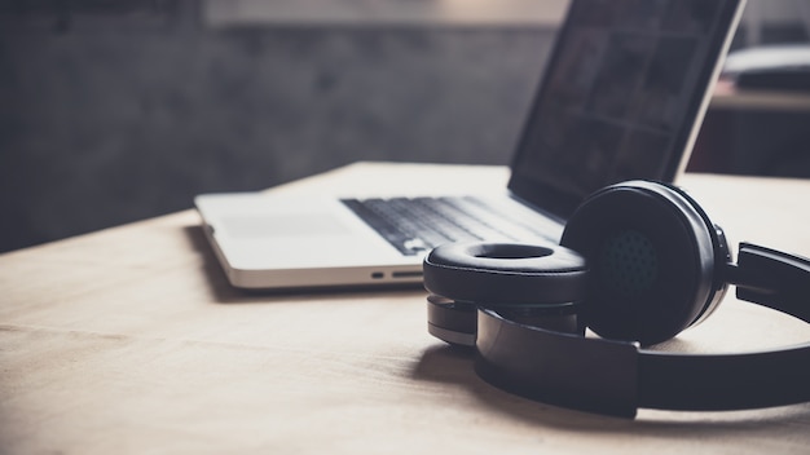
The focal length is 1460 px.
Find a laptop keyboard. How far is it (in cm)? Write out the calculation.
Pixel: (441, 220)
Edge pixels: (343, 202), (553, 225)
Size in the image = sqrt((553 - 343)^2 + (225 - 202)^2) = 211 px
Real size: about 14.1 cm
Distance = focal length * real size / size in the image = 1460 * 14.1 / 211 = 97.6 cm
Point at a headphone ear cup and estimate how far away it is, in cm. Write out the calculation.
Pixel: (506, 274)
Edge pixels: (423, 270), (585, 277)
Size in the image = sqrt((585 - 423)^2 + (277 - 270)^2) = 162 px
Real size: about 7.4 cm
Distance = focal length * real size / size in the image = 1460 * 7.4 / 162 = 66.7 cm
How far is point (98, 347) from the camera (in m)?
0.709
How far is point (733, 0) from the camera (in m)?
0.871
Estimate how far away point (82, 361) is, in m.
0.687
